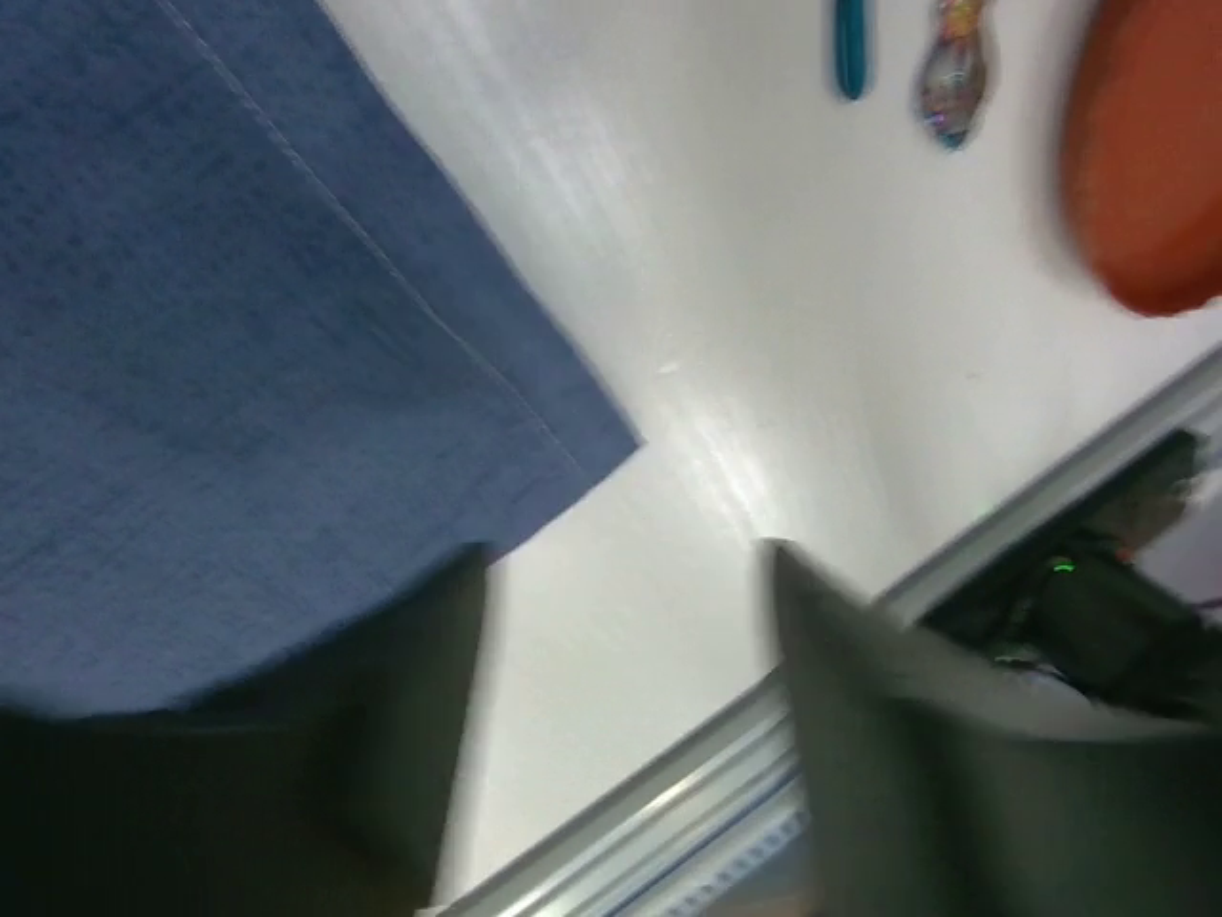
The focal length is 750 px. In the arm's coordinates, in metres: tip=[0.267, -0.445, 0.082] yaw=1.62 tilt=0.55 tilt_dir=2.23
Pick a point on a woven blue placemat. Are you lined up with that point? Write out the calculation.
Woven blue placemat: pixel (287, 383)
Going straight down, the gripper lands at: (526, 425)
Error right in the image: about -0.054 m
Error up in the image: about 0.026 m
Image right, in the arm's axes = (cos(yaw), sin(yaw)) = (cos(1.62), sin(1.62)) = (-0.049, 0.999)
Image up, in the arm's axes = (-sin(yaw), cos(yaw)) = (-0.999, -0.049)
Move = error right * image right + error up * image up = -0.054 * (-0.049, 0.999) + 0.026 * (-0.999, -0.049) = (-0.023, -0.055) m
New position = tip + move = (0.267, -0.445) + (-0.023, -0.055) = (0.244, -0.500) m
Distance to move = sqrt((-0.023)^2 + (-0.055)^2) = 0.060 m
Lined up (within 0.02 m)? 0.060 >= 0.02, so no
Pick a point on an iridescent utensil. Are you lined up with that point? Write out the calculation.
Iridescent utensil: pixel (957, 71)
Going straight down, the gripper lands at: (526, 425)
Error right in the image: about 0.126 m
Error up in the image: about 0.077 m
Image right, in the arm's axes = (cos(yaw), sin(yaw)) = (cos(1.62), sin(1.62)) = (-0.049, 0.999)
Image up, in the arm's axes = (-sin(yaw), cos(yaw)) = (-0.999, -0.049)
Move = error right * image right + error up * image up = 0.126 * (-0.049, 0.999) + 0.077 * (-0.999, -0.049) = (-0.083, 0.122) m
New position = tip + move = (0.267, -0.445) + (-0.083, 0.122) = (0.184, -0.323) m
Distance to move = sqrt((-0.083)^2 + 0.122^2) = 0.148 m
Lined up (within 0.02 m)? 0.148 >= 0.02, so no
